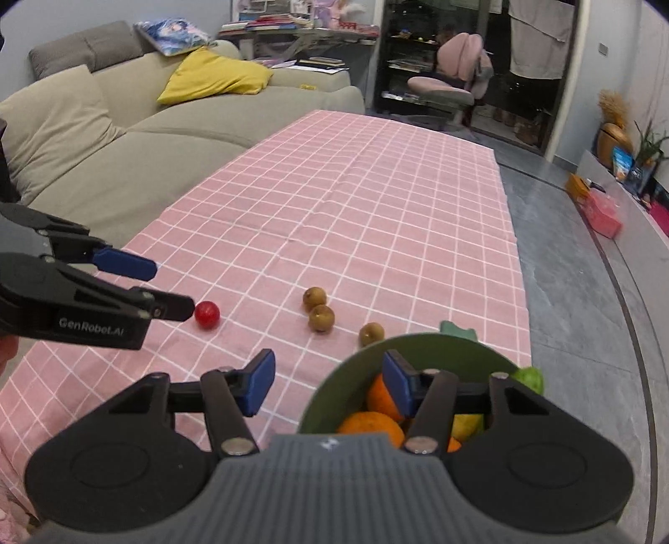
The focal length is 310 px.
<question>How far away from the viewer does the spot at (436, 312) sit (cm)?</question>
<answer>35.7</answer>
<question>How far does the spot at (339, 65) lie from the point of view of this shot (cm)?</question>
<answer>137.8</answer>
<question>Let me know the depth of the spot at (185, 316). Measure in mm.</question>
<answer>200</answer>
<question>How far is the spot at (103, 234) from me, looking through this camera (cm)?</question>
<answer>43.8</answer>
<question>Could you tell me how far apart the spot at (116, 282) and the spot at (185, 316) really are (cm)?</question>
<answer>25.1</answer>
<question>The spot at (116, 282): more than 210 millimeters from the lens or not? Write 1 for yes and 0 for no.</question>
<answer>1</answer>
